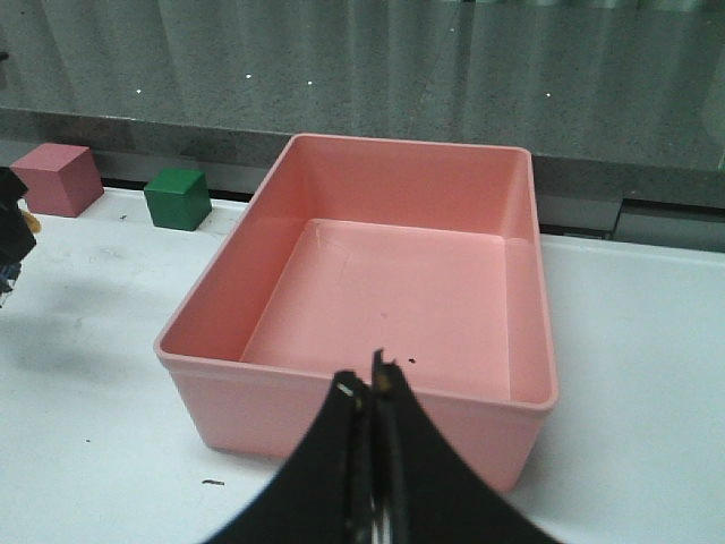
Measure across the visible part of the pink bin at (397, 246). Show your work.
Physical size ≈ 23.5 cm
Edges: (202, 274), (549, 325)
Size in pixels = sqrt((549 - 202)^2 + (325 - 274)^2) = 351 px
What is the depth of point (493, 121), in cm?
61.3
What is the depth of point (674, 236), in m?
0.59
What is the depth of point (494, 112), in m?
0.63
